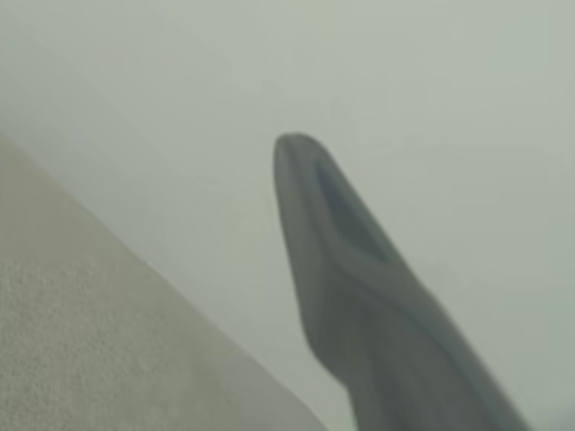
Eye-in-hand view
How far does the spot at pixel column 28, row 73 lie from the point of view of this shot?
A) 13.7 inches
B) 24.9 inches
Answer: B
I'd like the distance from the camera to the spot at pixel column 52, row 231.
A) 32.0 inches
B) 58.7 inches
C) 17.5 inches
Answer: C
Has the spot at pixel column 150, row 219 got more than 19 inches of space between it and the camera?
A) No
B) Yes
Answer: B
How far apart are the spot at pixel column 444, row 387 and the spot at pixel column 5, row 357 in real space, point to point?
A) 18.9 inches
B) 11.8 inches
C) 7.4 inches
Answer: B
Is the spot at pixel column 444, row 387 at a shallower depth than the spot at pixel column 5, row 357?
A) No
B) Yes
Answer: B
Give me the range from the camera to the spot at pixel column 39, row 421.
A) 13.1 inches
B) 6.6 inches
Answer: A
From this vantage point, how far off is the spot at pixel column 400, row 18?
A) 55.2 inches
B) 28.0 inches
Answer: B
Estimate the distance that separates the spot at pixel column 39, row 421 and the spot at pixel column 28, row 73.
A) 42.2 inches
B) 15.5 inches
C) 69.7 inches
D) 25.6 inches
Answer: B
